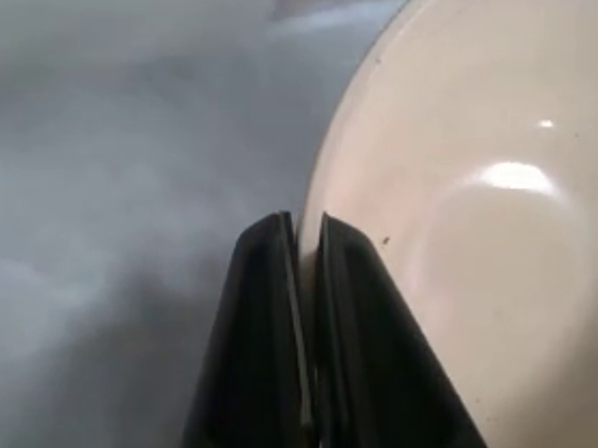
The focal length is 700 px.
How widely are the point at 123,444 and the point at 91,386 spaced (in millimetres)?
65

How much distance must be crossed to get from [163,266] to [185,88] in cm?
17.7

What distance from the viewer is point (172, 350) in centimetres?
67.3

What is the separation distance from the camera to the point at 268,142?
0.71 meters

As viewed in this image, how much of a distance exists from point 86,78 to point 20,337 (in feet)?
0.84

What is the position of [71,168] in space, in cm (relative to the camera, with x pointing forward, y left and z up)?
(66.3, 21.9, 5.3)

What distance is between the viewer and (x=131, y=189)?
67.5 centimetres

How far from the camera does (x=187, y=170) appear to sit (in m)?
0.69

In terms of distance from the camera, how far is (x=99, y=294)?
0.66 metres

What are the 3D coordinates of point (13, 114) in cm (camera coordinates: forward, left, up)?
(65.4, 27.2, 10.3)

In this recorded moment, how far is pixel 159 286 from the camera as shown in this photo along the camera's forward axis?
67.4 centimetres

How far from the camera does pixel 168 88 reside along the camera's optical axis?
0.69 metres

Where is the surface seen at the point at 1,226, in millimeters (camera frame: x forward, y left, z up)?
(644, 283, -2)

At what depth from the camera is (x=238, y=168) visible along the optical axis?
70.0 centimetres

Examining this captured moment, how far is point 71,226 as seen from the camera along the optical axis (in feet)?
2.16
